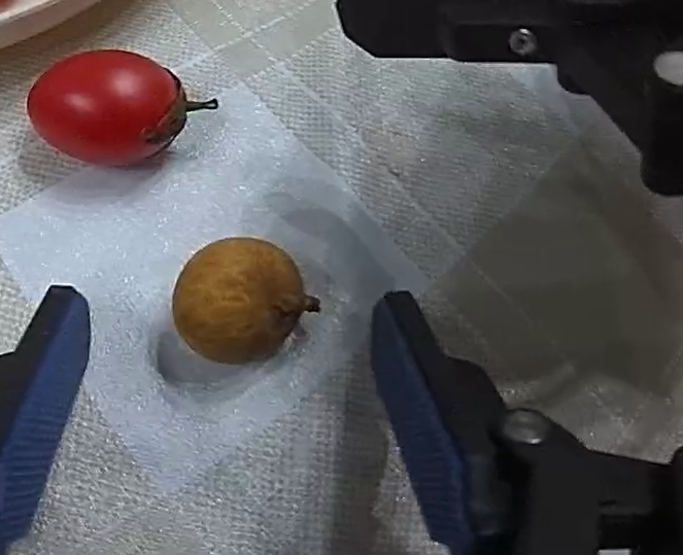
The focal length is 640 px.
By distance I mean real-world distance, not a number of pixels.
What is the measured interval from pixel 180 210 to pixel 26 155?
4.0 cm

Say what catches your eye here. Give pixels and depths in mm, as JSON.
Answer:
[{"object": "small brown longan", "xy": [238, 301], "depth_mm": 113}, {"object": "loose red tomato", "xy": [106, 107], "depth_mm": 120}]

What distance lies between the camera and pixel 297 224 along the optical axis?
0.147m

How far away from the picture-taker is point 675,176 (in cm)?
8.1

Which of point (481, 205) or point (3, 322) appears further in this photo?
point (481, 205)

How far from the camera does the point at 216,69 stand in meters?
0.159

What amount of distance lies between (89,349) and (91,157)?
0.137 feet

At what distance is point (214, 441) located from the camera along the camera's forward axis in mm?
123

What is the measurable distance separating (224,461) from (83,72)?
0.284 ft

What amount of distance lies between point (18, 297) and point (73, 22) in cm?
8.2

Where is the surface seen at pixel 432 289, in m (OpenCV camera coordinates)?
(0.021, 0.003, 0.149)

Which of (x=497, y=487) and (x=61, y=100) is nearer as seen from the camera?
(x=497, y=487)

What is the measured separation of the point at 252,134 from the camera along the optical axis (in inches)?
6.05

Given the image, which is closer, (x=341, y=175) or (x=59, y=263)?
(x=59, y=263)

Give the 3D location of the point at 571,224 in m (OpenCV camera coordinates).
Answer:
(0.064, -0.012, 0.168)

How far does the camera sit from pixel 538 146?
176 millimetres

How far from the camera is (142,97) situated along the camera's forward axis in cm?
12.3

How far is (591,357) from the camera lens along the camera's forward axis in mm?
153
